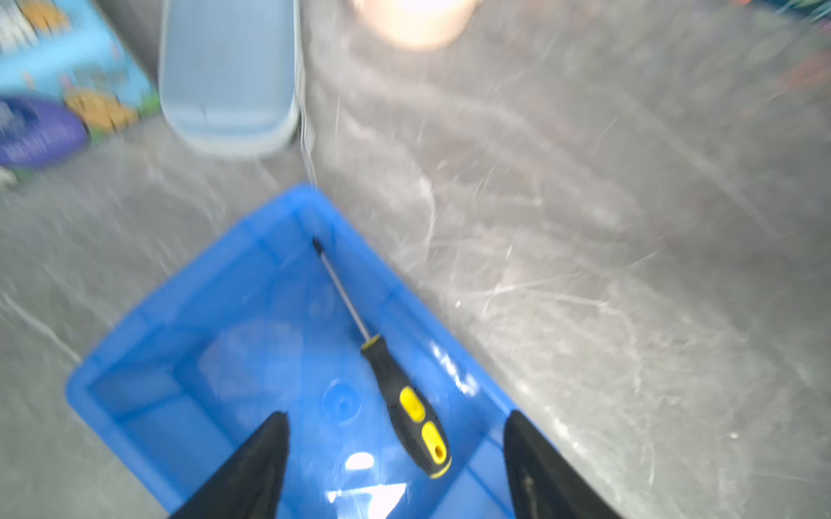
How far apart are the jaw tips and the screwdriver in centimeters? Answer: Something like 7.7 centimeters.
